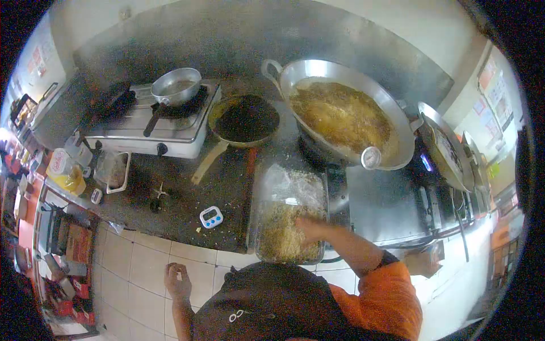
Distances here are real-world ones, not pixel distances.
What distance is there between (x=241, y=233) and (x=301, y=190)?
24.5 cm

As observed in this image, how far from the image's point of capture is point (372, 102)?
0.56 m

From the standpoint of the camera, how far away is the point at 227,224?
0.53 meters

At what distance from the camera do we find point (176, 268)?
375mm

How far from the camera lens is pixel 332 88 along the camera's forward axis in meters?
0.57

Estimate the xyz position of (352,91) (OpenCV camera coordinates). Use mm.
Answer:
(361, -310, 577)

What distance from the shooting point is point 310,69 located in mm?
589

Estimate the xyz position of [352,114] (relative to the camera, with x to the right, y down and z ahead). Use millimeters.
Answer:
(299, -181, 498)

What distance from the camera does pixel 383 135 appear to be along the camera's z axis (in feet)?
1.56

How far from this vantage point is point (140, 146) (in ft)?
1.74

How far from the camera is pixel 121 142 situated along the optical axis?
0.52 m

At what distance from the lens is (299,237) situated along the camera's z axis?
1.619 ft

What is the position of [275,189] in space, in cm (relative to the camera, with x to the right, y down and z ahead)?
(4.7, 6.5, 57.6)
